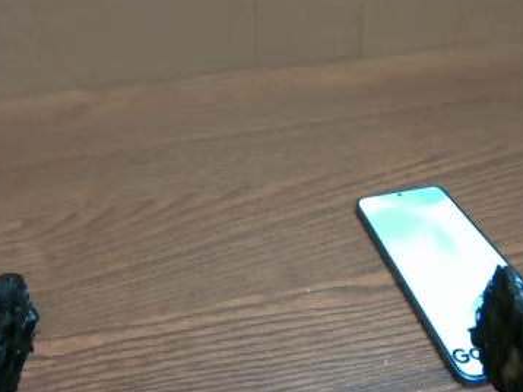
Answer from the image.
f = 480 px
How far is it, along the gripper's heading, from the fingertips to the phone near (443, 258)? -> 7.0in or so.
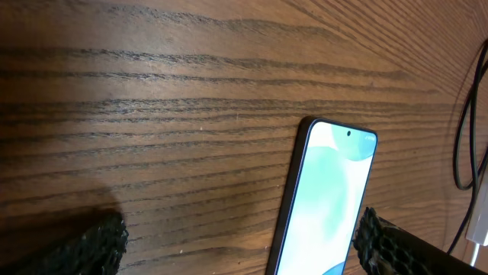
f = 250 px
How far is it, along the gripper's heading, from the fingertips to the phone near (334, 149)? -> 2.4in or so.
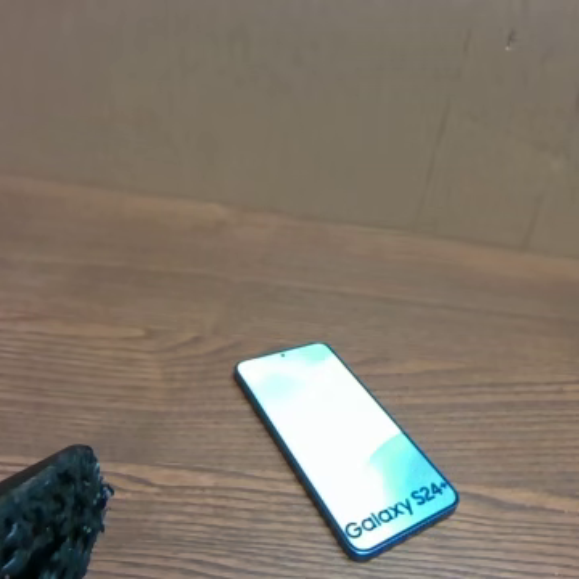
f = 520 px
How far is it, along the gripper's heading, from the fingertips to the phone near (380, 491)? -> 5.5in or so.
